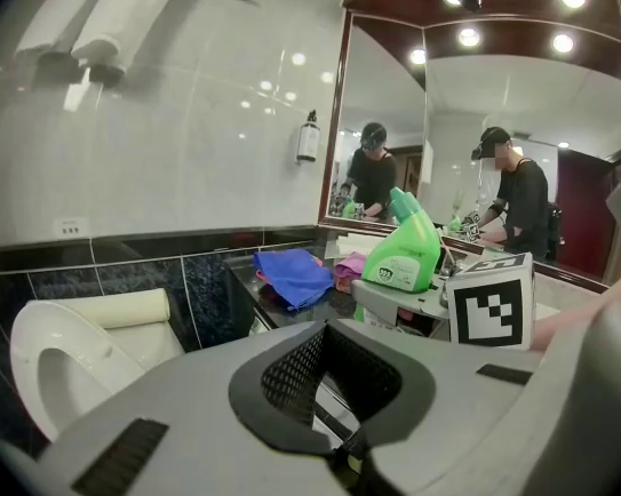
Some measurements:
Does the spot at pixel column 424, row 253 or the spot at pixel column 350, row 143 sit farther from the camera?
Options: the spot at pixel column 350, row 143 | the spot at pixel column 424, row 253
the spot at pixel column 350, row 143
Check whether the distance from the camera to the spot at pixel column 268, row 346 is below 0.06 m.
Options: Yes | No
No
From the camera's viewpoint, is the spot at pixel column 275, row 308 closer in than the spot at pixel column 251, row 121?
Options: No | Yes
Yes
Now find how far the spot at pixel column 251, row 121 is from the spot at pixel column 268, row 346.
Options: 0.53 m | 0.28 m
0.53 m
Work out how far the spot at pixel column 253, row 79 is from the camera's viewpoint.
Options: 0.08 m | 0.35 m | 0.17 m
0.35 m
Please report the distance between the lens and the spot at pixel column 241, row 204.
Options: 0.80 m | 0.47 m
0.47 m
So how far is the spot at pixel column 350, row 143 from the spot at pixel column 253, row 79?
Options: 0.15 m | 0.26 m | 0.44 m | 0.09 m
0.44 m
